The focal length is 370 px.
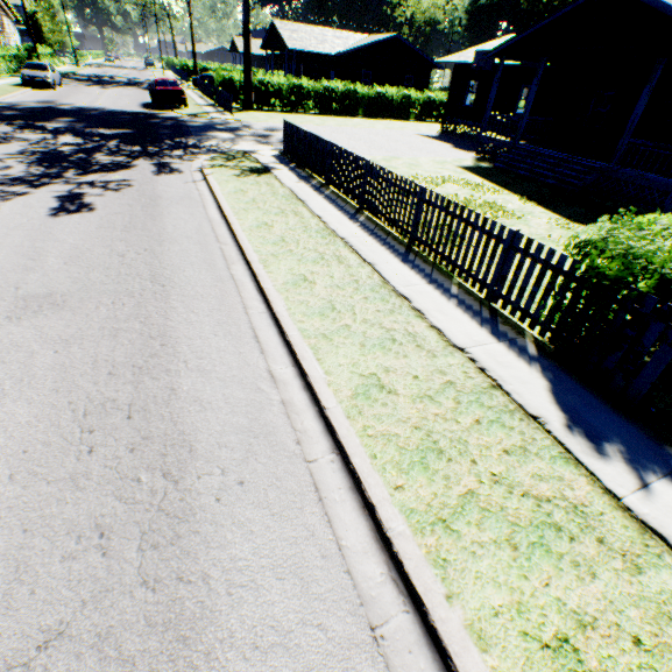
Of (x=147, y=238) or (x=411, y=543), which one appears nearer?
(x=411, y=543)

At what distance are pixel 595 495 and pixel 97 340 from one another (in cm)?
559

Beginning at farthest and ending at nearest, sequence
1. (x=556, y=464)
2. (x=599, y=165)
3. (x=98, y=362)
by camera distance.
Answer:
(x=599, y=165)
(x=98, y=362)
(x=556, y=464)

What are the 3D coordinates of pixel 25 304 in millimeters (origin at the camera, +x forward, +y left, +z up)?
(5087, 4235, 439)

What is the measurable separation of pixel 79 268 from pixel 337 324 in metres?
4.35

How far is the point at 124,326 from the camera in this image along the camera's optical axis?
4903 mm

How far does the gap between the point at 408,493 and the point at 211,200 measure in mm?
8819

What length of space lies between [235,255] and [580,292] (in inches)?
219

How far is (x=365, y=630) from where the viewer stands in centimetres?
253

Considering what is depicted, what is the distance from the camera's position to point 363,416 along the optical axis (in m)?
3.89

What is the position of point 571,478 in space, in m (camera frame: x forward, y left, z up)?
(3.51, -2.19, -1.31)

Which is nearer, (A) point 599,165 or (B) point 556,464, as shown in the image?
(B) point 556,464

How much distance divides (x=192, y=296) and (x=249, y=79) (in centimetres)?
2817

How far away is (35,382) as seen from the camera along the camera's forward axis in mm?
3979

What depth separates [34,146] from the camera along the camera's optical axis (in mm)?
12441

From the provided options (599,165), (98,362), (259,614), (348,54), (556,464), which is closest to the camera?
(259,614)

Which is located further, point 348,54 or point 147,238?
point 348,54

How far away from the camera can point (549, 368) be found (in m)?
4.85

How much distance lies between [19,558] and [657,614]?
446 cm

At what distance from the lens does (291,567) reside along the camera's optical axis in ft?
9.15

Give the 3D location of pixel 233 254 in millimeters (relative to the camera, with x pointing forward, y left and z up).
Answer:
(7030, 1943, 1561)

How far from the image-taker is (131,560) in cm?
273

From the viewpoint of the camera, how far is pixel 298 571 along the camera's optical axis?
278cm
